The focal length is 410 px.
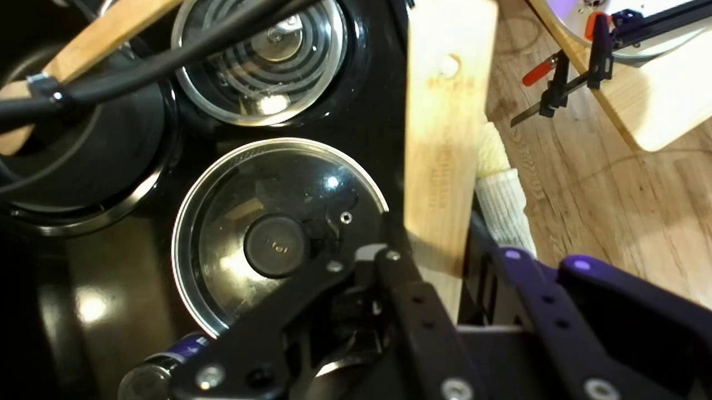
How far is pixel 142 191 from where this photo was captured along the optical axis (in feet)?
1.32

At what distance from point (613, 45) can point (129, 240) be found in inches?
24.86

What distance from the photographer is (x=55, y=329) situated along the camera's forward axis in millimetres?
400

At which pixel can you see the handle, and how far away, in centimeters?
[445,161], 14.0 centimeters

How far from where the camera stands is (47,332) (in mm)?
400

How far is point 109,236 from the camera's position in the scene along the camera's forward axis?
410mm

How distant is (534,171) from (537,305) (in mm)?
1444

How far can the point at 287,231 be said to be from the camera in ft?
1.07

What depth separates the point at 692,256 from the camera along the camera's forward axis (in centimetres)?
140.5

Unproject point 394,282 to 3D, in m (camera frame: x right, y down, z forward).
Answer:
(0.010, 0.022, 0.110)

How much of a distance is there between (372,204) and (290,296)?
0.28m

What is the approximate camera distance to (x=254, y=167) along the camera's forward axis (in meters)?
0.40

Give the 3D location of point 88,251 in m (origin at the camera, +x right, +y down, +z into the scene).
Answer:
(-0.271, 0.050, 0.409)

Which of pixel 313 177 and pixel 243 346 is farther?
pixel 313 177

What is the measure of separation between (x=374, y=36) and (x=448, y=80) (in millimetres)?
337

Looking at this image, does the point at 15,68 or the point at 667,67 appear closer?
the point at 15,68

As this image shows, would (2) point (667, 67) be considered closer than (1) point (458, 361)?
No

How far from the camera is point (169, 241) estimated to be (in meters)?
0.41
